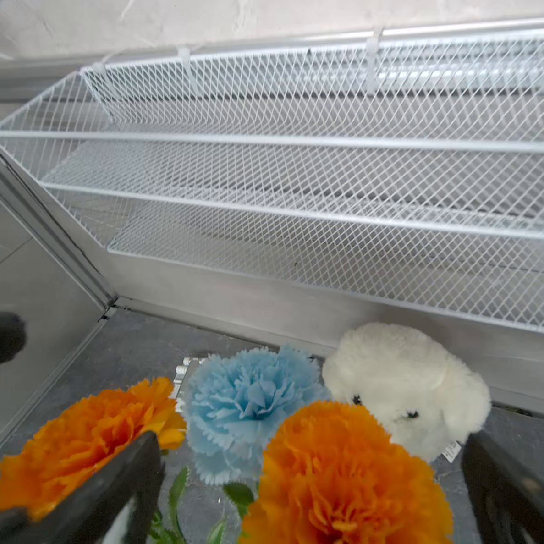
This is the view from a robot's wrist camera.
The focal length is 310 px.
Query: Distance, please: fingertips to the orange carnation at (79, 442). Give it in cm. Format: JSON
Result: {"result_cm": 10.4}
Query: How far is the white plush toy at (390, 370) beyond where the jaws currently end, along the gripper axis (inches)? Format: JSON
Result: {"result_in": 5.9}
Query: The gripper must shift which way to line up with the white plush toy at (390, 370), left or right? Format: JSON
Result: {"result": "right"}
